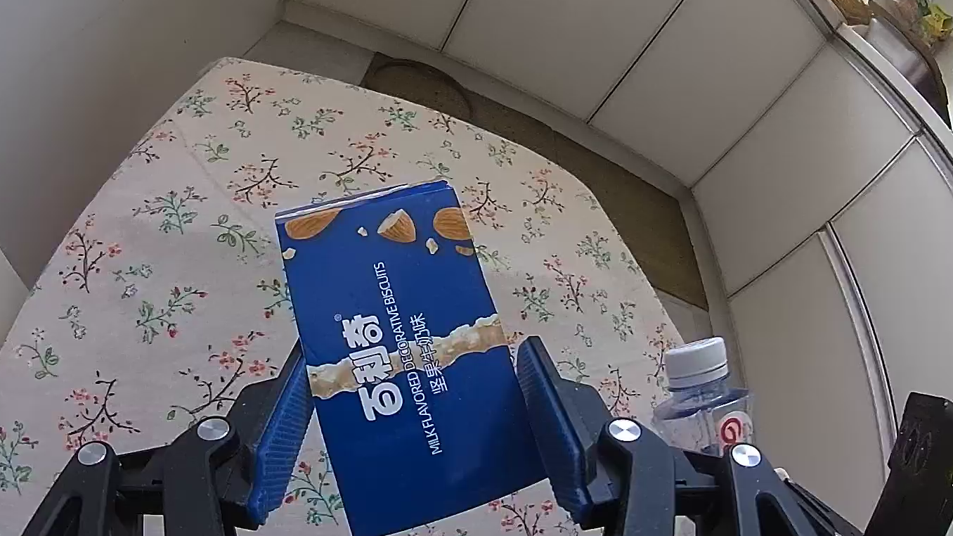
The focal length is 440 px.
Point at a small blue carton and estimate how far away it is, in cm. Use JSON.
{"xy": [412, 378], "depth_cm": 10.7}
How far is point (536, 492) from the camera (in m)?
0.27
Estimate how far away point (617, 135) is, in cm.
101.8
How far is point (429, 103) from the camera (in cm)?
93.4
